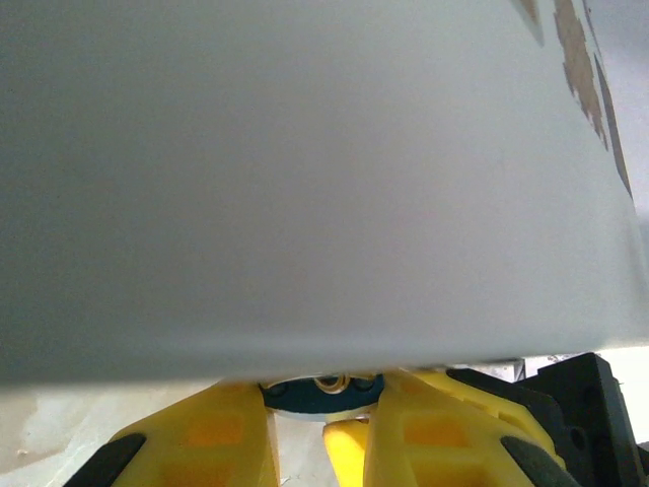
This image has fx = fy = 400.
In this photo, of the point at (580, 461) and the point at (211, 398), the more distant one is the point at (580, 461).
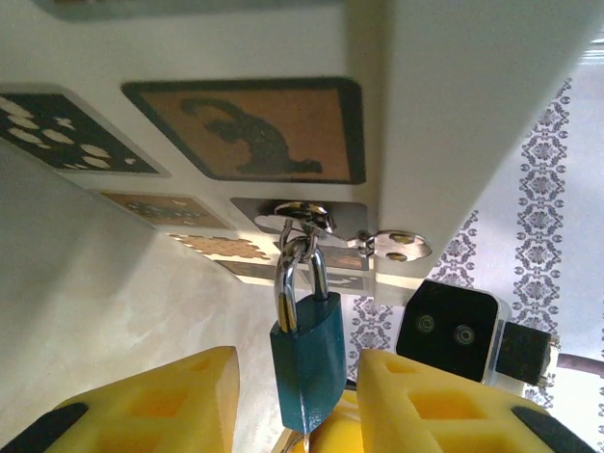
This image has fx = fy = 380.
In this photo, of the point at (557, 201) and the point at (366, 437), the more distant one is the point at (557, 201).
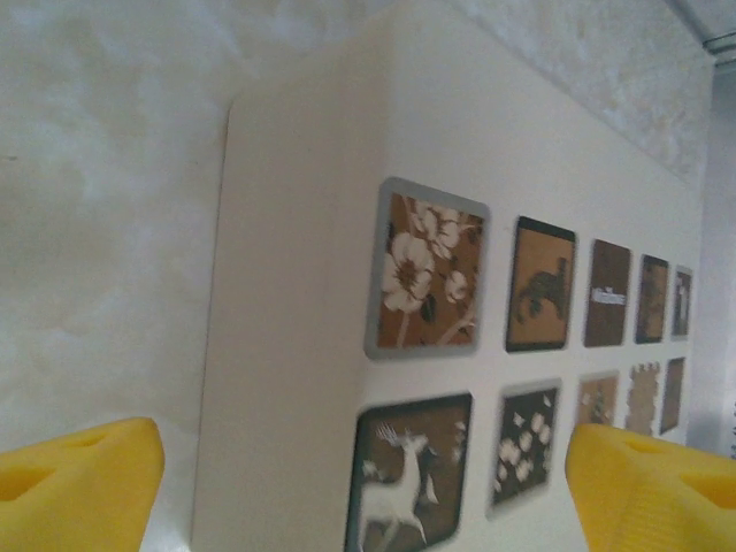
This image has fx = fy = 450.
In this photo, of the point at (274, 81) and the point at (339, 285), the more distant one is the point at (274, 81).
